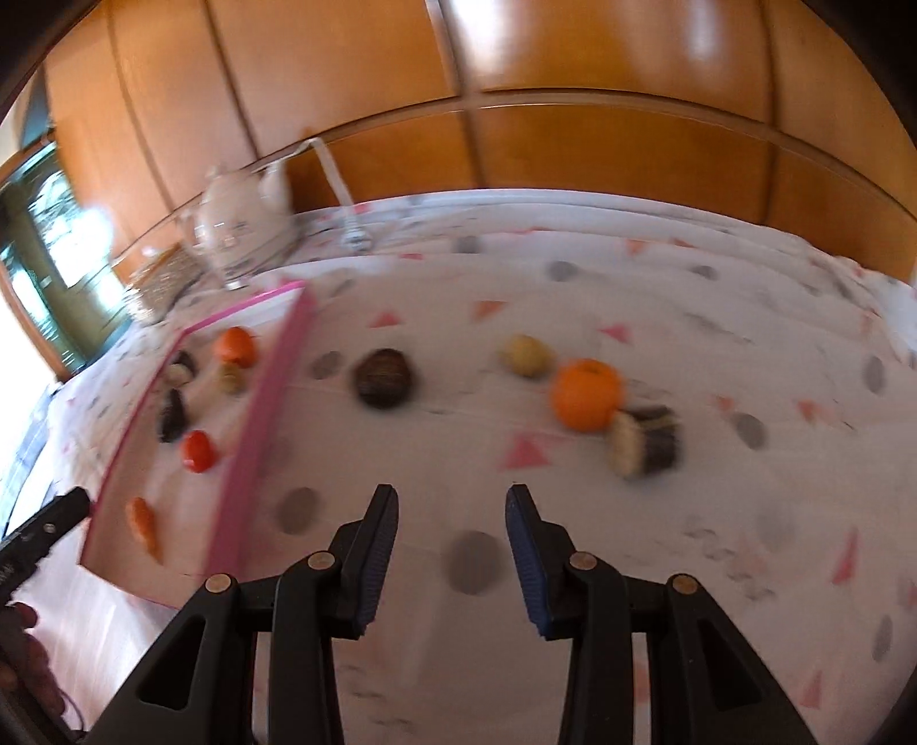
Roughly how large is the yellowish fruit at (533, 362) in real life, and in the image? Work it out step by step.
Physical span ≈ 3.3 cm
Endpoints: (509, 341), (548, 375)
Apparent span = sqrt((548 - 509)^2 + (375 - 341)^2) = 52 px
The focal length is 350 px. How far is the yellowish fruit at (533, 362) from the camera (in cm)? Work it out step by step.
Distance from the camera = focal length * physical span / apparent span = 350 * 3.3 / 52 = 22.2 cm
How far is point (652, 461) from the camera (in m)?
0.143
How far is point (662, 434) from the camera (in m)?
0.142
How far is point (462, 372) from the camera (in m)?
0.233
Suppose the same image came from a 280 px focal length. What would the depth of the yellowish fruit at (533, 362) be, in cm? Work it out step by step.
Distance from the camera = focal length * physical span / apparent span = 280 * 3.3 / 52 = 17.8 cm
